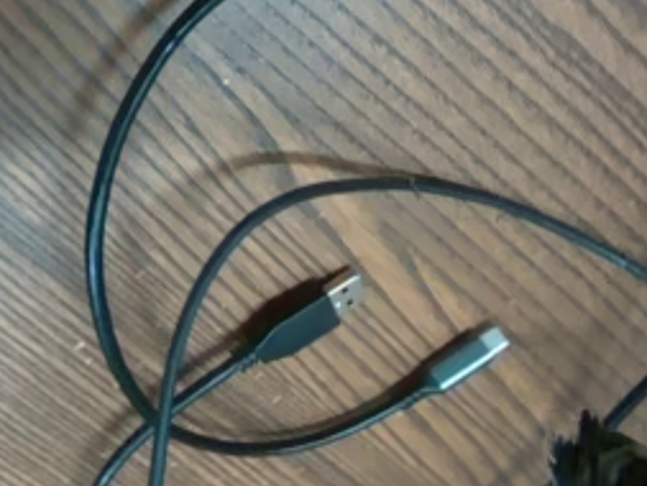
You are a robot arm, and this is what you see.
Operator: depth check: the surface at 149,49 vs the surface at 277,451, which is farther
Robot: the surface at 277,451
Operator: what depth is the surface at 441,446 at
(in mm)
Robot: ~330 mm
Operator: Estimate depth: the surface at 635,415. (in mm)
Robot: ~357 mm
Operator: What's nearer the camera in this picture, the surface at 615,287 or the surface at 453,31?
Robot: the surface at 453,31
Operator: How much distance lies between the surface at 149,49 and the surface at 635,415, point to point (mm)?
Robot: ~247 mm
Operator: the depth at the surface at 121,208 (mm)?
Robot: ~238 mm
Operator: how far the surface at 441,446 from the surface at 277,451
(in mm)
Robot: ~65 mm
